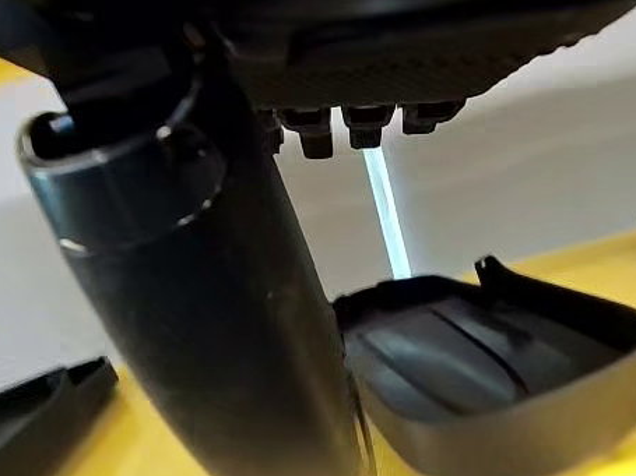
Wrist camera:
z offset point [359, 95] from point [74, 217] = 0.03 meters
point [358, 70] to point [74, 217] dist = 0.05 meters
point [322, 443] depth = 0.07 meters
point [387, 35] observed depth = 0.06 meters
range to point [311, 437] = 0.07 meters
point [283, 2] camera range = 0.05 meters
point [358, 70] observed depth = 0.07 meters
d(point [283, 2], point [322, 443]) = 0.07 meters
